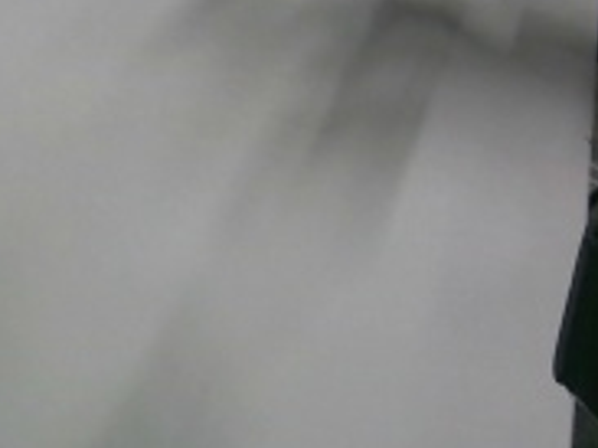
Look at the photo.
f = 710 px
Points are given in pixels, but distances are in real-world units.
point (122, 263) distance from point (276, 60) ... 13.0 cm
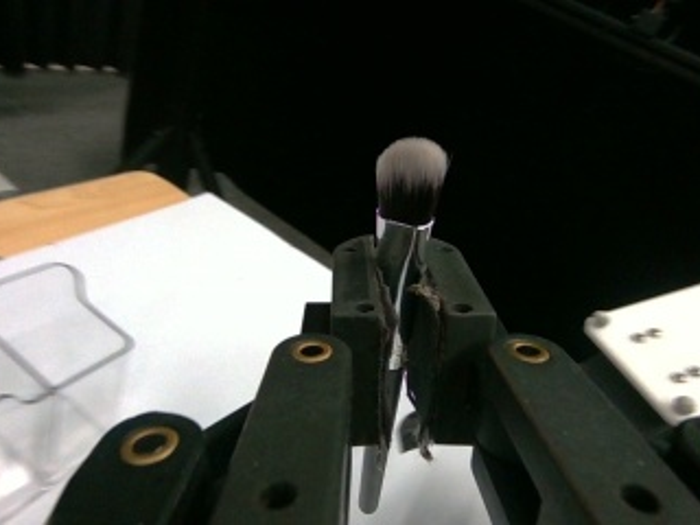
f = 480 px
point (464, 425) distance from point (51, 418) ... 21.8 cm
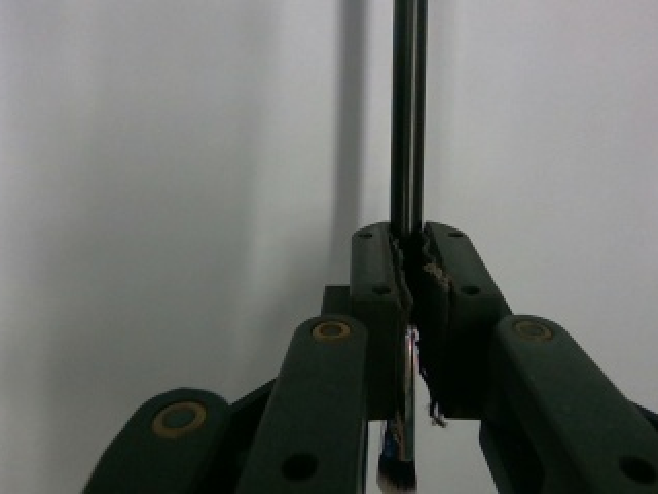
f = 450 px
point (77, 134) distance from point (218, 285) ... 5.8 cm
